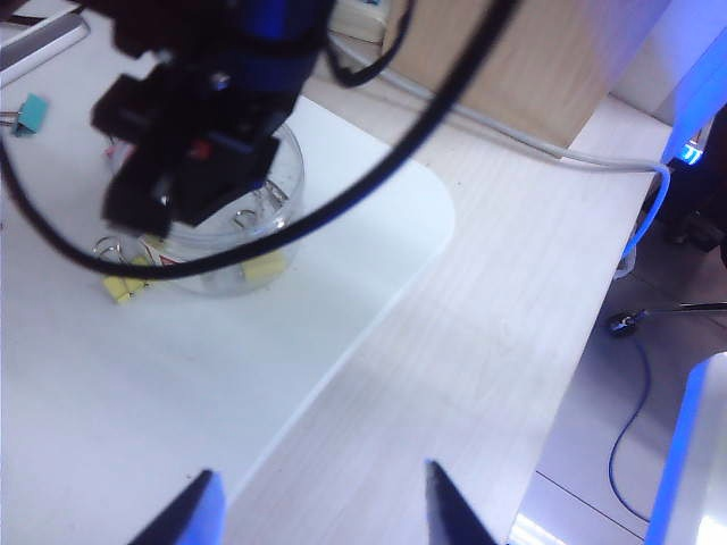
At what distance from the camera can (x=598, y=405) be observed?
1194 mm

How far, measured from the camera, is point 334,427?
34.0 cm

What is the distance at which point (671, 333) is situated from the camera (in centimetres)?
131.9

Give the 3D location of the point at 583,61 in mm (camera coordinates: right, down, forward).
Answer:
(167, -168, 411)

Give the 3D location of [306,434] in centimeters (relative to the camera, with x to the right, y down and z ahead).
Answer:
(-4.4, 10.4, 33.5)

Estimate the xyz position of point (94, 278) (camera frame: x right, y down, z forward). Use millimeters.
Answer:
(-162, 3, 301)

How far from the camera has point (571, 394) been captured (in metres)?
1.20

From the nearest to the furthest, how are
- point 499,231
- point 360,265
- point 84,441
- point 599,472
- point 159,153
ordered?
point 159,153
point 84,441
point 360,265
point 499,231
point 599,472

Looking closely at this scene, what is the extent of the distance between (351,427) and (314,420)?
25 mm

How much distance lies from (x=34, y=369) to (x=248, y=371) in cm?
10.9

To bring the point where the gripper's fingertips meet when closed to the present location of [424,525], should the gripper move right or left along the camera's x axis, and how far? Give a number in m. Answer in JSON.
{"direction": "right", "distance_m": 0.041}

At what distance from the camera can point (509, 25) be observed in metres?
0.42

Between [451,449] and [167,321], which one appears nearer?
[167,321]

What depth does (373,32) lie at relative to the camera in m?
0.51

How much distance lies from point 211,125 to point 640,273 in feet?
4.74

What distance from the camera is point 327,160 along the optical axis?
1.212ft

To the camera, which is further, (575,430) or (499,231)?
(575,430)

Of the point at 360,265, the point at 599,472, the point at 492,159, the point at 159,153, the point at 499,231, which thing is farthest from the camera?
the point at 599,472

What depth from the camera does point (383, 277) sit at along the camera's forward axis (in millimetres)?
333

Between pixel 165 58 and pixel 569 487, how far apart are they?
1177 millimetres

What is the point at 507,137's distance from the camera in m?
0.49

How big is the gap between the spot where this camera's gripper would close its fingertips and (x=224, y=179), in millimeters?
129

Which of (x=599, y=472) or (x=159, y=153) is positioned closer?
(x=159, y=153)

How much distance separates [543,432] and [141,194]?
0.32m

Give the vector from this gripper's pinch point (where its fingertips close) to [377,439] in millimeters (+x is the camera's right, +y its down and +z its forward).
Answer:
(12, 72, 246)

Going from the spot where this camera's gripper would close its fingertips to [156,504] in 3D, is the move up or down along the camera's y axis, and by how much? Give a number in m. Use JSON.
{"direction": "down", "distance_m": 0.075}

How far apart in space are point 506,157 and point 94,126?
1.254ft
